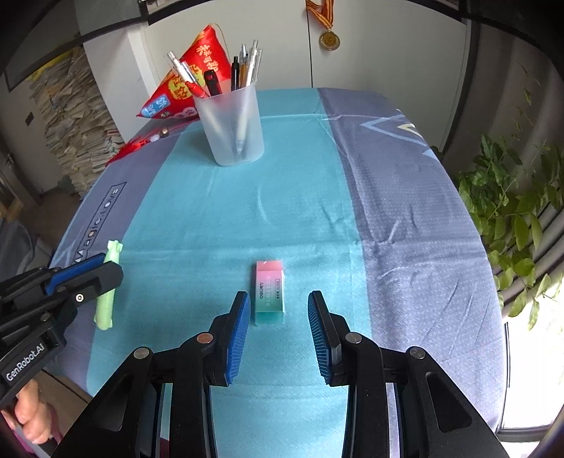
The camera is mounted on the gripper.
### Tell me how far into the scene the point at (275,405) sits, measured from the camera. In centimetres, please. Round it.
approximately 11 centimetres

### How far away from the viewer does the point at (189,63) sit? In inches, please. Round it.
approximately 10 inches

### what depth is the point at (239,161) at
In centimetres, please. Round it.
approximately 25 centimetres

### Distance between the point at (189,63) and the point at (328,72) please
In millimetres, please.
approximately 447 millimetres

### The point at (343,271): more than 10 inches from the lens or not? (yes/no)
no

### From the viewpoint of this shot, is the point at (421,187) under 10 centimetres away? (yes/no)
no

